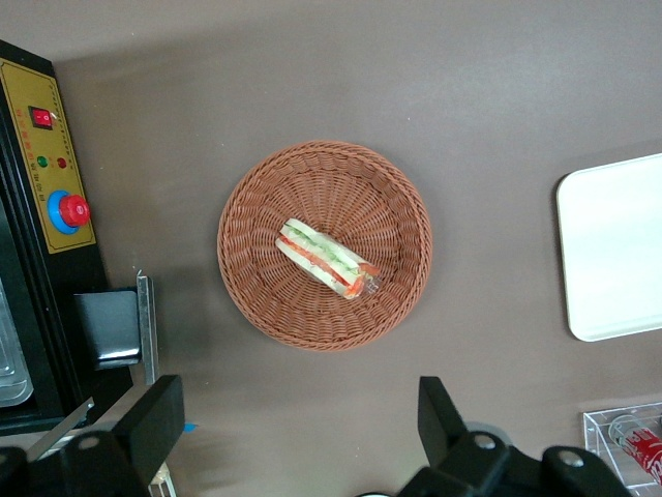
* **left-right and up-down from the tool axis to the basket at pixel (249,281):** left 11 cm / down 6 cm
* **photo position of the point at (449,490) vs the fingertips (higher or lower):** lower
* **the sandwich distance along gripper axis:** 35 cm
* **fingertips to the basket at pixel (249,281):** 43 cm
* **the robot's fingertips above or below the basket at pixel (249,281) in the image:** below
